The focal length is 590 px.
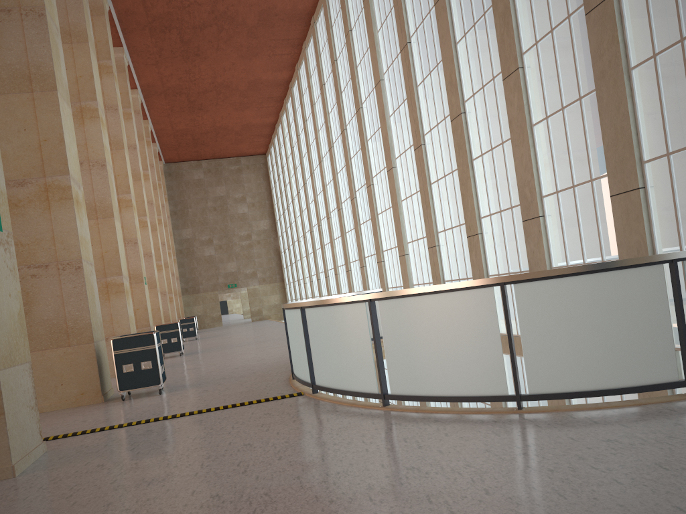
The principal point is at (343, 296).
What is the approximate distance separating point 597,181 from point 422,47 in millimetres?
9846

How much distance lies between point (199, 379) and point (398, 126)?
12.4m

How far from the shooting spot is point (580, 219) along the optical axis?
12601mm

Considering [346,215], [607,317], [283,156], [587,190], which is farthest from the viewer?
[283,156]

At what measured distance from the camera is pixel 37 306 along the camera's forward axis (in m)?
14.2

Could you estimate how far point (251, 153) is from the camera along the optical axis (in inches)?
2422

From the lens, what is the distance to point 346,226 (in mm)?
33118

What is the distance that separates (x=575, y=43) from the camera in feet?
39.2

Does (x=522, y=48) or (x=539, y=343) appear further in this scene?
(x=522, y=48)

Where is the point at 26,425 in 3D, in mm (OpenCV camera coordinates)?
(-4686, 1929, 8775)

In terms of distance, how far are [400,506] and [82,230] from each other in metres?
12.6

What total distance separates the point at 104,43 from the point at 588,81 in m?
23.3

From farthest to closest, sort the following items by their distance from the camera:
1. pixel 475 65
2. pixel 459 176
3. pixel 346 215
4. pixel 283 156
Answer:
pixel 283 156 > pixel 346 215 > pixel 459 176 > pixel 475 65

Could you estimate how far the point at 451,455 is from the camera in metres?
6.21

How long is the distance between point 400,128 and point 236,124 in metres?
31.8

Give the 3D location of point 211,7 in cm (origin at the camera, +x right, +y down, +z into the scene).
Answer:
(-680, -1491, 3064)

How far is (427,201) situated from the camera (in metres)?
20.5

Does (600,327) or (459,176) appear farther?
(459,176)

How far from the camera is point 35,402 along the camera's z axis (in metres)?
9.36

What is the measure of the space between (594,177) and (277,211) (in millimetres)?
51254

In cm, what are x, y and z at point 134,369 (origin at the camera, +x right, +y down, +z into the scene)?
(-499, 176, 1421)

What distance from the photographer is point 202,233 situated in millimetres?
61256
